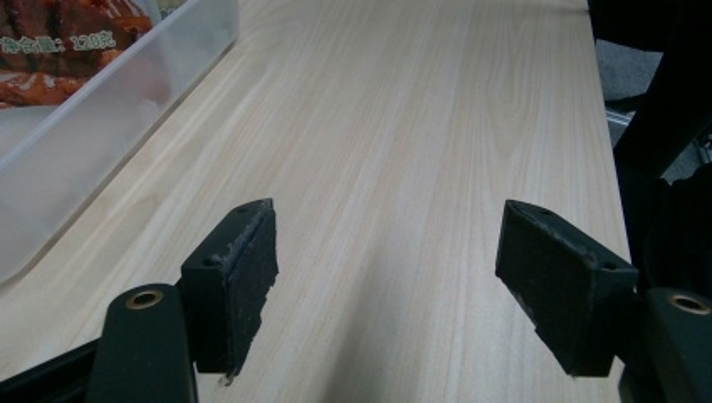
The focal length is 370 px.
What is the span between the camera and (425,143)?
21.6cm

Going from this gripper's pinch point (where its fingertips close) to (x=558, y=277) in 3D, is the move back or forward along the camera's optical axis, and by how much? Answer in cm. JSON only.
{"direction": "back", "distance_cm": 3.6}

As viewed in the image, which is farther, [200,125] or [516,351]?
[200,125]

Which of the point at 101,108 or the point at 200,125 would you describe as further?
the point at 200,125

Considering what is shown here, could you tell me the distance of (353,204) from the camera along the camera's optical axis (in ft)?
0.61

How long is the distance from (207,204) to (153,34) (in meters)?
0.08

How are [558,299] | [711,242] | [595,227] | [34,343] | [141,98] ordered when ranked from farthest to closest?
[711,242] → [595,227] → [141,98] → [34,343] → [558,299]

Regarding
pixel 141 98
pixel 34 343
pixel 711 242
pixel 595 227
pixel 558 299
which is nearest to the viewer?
pixel 558 299

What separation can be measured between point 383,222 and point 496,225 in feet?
0.19

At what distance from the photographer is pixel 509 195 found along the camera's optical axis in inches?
7.91

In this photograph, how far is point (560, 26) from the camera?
314mm

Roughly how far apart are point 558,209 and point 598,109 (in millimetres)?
105

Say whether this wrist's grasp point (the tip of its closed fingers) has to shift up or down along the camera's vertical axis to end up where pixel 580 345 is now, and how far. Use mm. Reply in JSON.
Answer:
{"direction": "down", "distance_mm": 21}

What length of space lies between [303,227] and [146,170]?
0.281 ft

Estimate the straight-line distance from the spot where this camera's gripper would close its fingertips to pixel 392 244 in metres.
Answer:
0.06

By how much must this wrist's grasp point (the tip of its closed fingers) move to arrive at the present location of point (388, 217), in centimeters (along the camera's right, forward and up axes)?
(0.7, 7.0, 0.0)

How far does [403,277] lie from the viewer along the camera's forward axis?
0.545 ft

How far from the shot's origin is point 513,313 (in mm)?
162

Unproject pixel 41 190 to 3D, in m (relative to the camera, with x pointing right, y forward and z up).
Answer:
(-0.120, 0.137, 0.004)

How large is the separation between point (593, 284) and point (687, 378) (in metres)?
0.02

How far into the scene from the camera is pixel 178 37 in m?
0.18

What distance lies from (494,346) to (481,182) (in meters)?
0.09

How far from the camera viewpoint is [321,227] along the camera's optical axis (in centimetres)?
17.6

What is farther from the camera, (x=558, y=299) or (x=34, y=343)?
(x=34, y=343)

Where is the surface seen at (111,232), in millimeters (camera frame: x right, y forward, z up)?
(-110, 163, -14)

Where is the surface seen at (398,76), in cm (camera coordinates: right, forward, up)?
(2.9, 25.0, 8.6)

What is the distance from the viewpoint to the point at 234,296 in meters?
0.07
